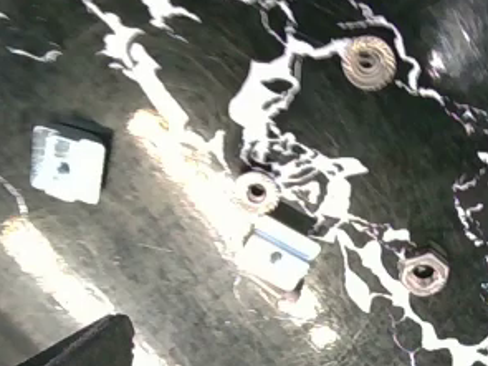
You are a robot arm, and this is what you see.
### Edge to edge, how wide is the hex nut at (422, 270)?
1.4 cm

### Estimate the distance between the camera and the hex nut at (422, 270).
20.1 cm

